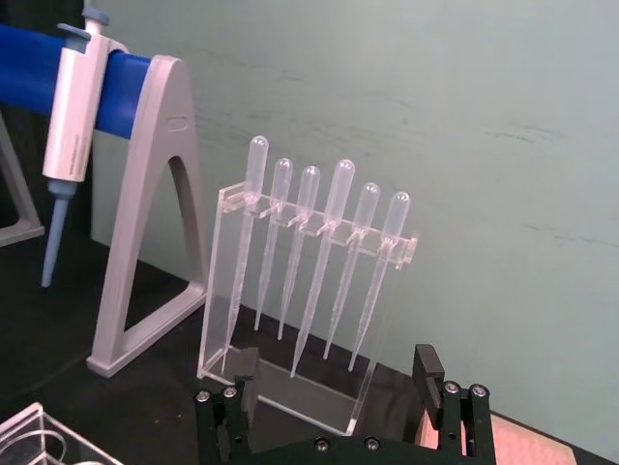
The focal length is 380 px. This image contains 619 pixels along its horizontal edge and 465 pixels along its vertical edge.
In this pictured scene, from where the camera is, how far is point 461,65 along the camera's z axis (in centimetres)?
55.2

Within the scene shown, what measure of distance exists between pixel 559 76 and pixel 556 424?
0.57m

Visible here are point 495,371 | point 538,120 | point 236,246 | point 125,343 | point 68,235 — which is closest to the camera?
point 236,246

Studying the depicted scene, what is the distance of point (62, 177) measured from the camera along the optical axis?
1.021 ft

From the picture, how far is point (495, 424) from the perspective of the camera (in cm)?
29.0

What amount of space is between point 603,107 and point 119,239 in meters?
0.60

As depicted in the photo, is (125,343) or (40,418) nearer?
(40,418)

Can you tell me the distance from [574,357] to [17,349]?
756 millimetres

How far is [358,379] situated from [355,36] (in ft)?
1.68

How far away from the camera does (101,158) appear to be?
35.81 inches

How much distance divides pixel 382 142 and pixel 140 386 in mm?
492

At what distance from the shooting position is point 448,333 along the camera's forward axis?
0.68 meters

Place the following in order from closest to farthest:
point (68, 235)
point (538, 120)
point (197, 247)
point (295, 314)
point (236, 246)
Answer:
point (236, 246), point (197, 247), point (538, 120), point (68, 235), point (295, 314)

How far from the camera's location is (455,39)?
0.55 metres

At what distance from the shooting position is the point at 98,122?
0.33 meters

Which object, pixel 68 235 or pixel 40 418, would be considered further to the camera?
pixel 68 235

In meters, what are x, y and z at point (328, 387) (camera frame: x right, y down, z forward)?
(0.019, 0.150, 0.371)

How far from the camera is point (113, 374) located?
350 mm

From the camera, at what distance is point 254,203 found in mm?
306

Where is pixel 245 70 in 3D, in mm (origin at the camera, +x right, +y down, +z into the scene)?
(-119, -305, 710)

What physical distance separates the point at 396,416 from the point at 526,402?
0.45 m

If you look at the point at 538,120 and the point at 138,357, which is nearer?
the point at 138,357

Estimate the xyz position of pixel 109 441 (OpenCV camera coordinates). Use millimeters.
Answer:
(-154, 161, 293)
